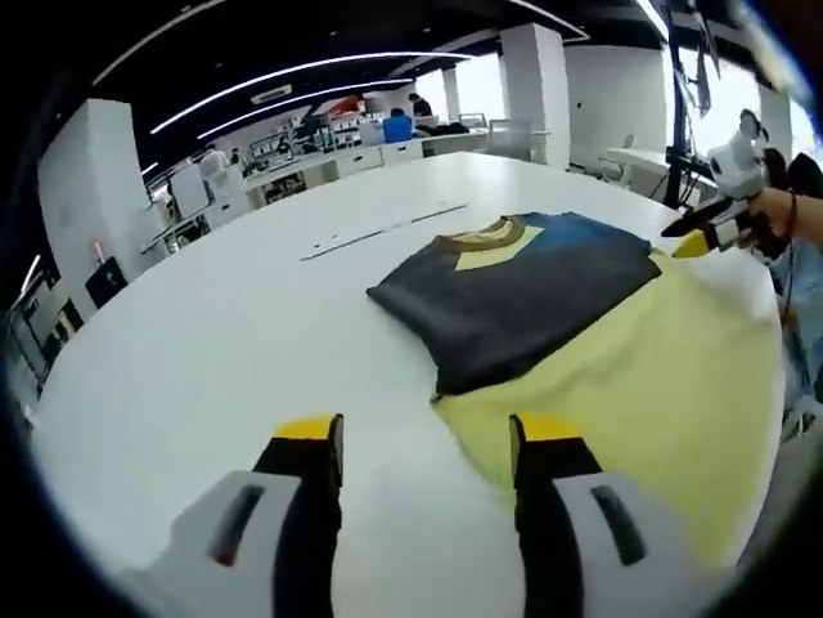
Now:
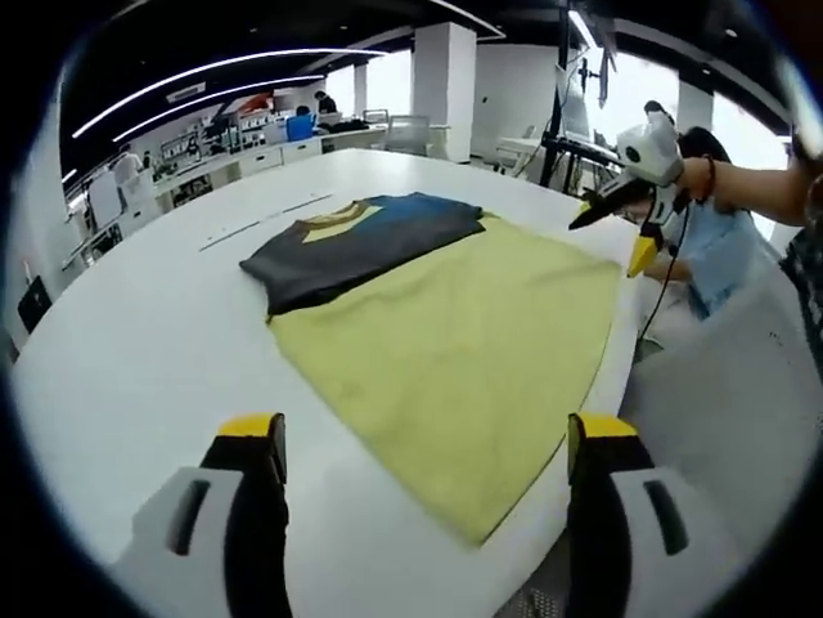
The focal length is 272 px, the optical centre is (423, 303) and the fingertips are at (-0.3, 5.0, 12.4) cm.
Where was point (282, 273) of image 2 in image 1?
[441, 320]
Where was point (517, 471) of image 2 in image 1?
out of view
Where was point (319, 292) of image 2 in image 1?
[511, 364]
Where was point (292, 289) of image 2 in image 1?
[473, 354]
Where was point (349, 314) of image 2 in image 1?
[558, 399]
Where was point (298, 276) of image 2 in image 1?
[470, 329]
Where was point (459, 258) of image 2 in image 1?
[651, 311]
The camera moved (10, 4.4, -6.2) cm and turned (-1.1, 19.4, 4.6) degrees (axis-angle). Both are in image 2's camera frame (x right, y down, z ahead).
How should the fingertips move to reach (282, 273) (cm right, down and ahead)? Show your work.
In image 1: (441, 320)
Lens distortion: too large to triangulate
Estimated depth ≈ 27.4 cm
Right of the camera ≈ -15.8 cm
Down from the camera ≈ -3.4 cm
Offset = (right, down, depth) - fingertips = (-15.8, -3.4, 27.4) - (-0.3, 5.0, 12.4) = (-15.5, -8.4, 15.0) cm
Is that point where the fingertips would close? no
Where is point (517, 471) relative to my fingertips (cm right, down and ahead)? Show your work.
In image 1: out of view, so can't triangulate
Estimated depth ≈ 13.4 cm
Right of the camera ≈ 5.6 cm
Down from the camera ≈ 10.1 cm
Offset = (right, down, depth) - fingertips = (5.6, 10.1, 13.4) - (-0.3, 5.0, 12.4) = (5.9, 5.1, 1.0) cm
Is that point where the fingertips would close? no
